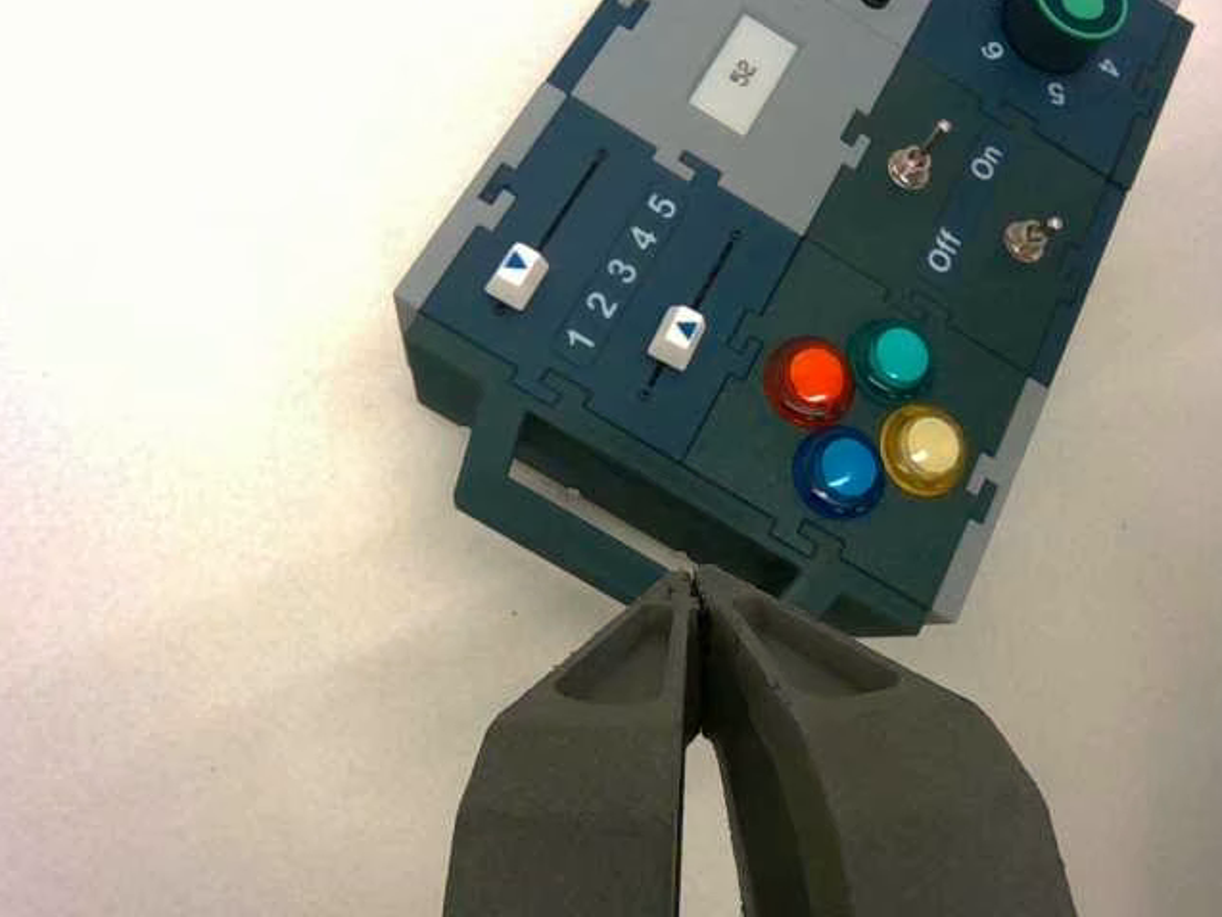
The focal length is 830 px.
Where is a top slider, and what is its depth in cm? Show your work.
Location: (515, 275)
Opposite edges: (502, 302), (535, 250)
Apparent size = sqrt((535 - 502)**2 + (302 - 250)**2) = 62 px
Real size ~ 2.0 cm
Distance from the camera = focal length * real size / apparent size = 830 * 2.0 / 62 = 26.8 cm
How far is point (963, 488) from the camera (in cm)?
29.8
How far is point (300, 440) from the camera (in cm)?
34.3
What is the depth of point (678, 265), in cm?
29.5
